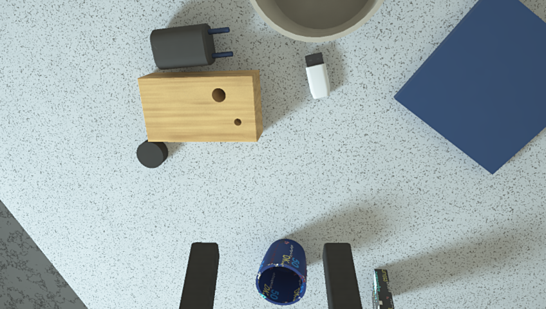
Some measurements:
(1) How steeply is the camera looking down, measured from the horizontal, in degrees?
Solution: 67°
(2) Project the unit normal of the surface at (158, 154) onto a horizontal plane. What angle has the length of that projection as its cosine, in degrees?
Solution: 90°
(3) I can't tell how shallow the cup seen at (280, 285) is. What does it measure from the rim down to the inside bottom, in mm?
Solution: 41 millimetres
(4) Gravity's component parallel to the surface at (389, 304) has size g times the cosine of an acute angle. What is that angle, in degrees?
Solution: 0°
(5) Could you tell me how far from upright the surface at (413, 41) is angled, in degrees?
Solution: 90°
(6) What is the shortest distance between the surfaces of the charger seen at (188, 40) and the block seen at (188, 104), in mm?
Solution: 4 millimetres
